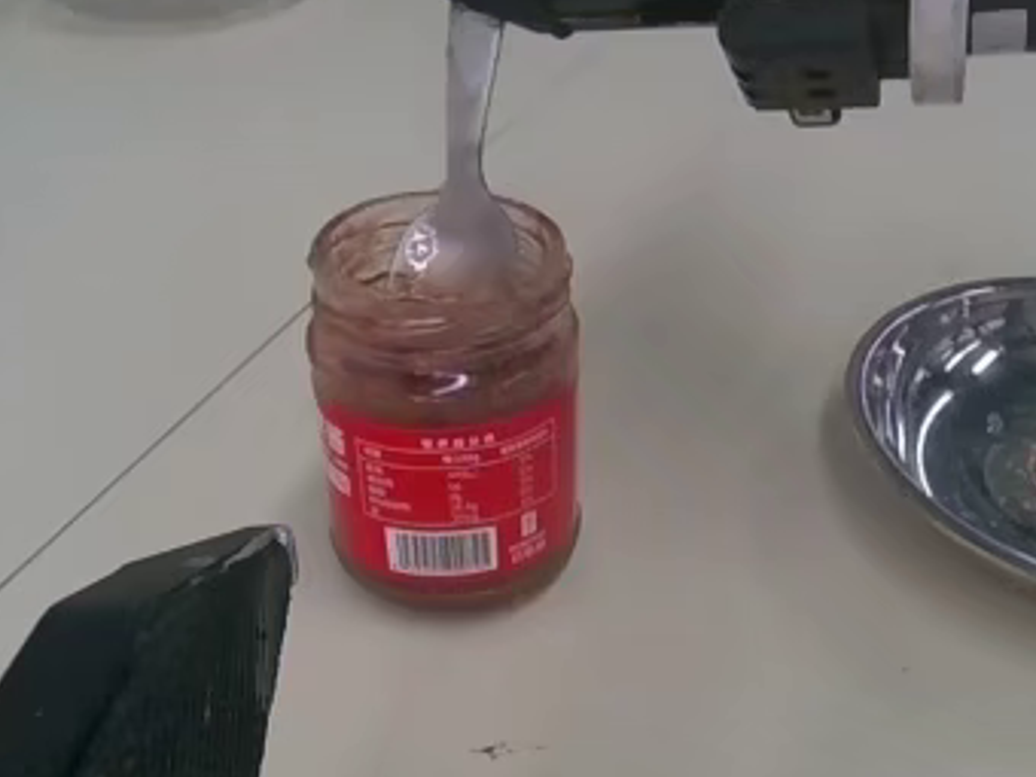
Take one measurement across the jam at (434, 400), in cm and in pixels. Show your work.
True size ~ 5.3 cm
Edge pixels: (318, 400), (574, 400)
Size in the image = 574 - 318 = 256 px
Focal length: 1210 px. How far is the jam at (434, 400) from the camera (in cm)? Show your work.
Depth = focal length * true size / size in the image = 1210 * 5.3 / 256 = 25.1 cm
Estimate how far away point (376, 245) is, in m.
0.245
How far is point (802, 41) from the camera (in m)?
0.221
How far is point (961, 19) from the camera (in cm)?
21.0
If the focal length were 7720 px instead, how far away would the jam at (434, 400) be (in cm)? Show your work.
Depth = focal length * true size / size in the image = 7720 * 5.3 / 256 = 159.8 cm
